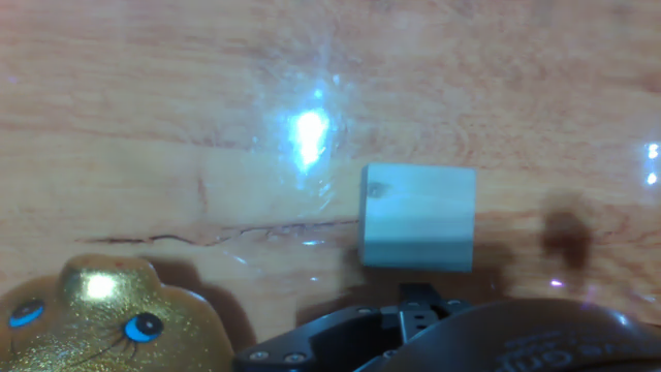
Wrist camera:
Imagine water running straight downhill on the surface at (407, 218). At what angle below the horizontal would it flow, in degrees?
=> around 2 degrees
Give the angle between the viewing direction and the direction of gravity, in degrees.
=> around 1 degree
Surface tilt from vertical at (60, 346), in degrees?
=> around 35 degrees
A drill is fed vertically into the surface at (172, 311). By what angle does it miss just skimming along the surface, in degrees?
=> around 26 degrees
